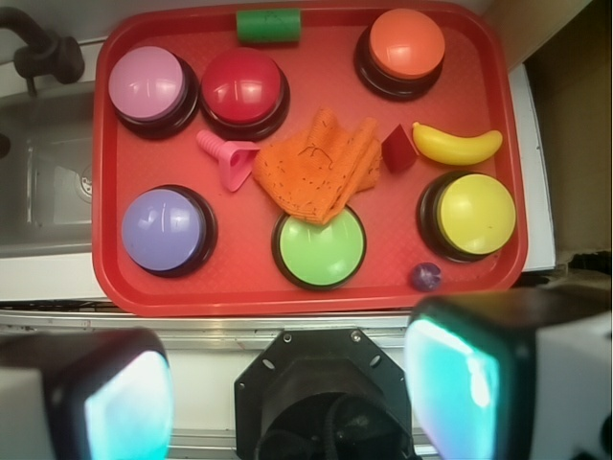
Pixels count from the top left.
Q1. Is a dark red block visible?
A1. Yes.

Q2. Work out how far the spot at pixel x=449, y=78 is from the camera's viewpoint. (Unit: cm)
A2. 31.5 centimetres.

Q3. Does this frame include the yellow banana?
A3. Yes.

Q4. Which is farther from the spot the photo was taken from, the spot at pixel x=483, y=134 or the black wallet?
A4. Can't see any black wallet.

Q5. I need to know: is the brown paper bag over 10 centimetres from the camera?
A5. No brown paper bag in this image.

